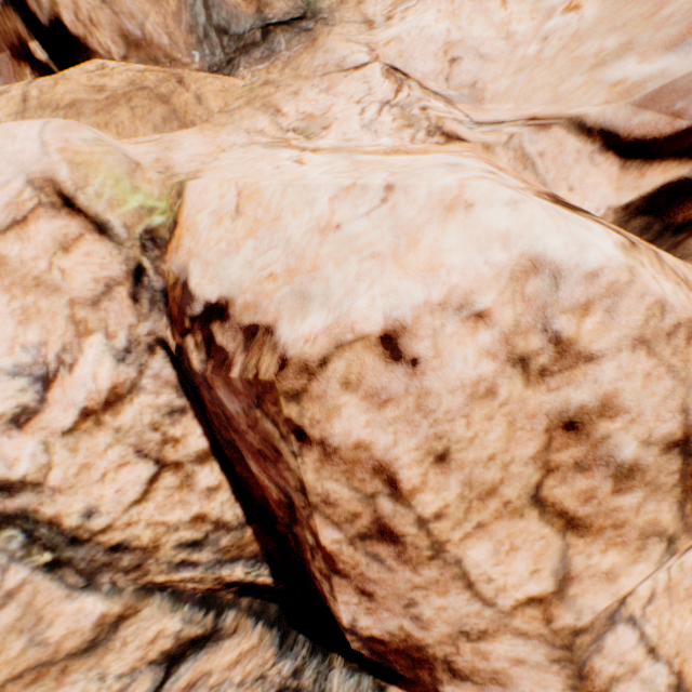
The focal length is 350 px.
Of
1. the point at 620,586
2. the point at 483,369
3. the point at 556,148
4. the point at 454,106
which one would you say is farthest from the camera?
the point at 454,106

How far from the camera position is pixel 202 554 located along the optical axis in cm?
589

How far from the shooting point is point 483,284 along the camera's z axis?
3.07 metres

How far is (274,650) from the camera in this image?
7.37 meters

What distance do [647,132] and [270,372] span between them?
5.72 meters

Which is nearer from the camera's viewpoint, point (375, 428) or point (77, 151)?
point (375, 428)

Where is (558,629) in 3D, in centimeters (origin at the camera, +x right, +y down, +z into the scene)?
(234, 313, 381)

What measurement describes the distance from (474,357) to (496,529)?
1851 mm

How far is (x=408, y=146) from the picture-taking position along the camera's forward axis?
206 inches

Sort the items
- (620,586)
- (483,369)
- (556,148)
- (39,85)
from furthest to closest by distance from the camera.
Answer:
(39,85) > (556,148) > (620,586) > (483,369)

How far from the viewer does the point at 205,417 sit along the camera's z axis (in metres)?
5.41

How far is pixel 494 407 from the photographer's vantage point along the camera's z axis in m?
3.23

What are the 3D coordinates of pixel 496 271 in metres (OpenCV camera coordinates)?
(1.33, -0.65, 3.05)

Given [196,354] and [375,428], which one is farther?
[196,354]

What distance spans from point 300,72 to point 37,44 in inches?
265

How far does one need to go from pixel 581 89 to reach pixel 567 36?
135 centimetres

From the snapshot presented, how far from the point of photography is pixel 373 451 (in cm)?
339

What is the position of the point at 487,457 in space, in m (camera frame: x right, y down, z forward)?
(1.37, 1.09, 3.36)

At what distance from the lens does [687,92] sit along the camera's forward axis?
4250 millimetres

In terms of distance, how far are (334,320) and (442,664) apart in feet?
15.3

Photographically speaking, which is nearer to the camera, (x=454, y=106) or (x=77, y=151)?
(x=77, y=151)

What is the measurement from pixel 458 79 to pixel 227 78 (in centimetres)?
545

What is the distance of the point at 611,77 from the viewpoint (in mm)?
4875
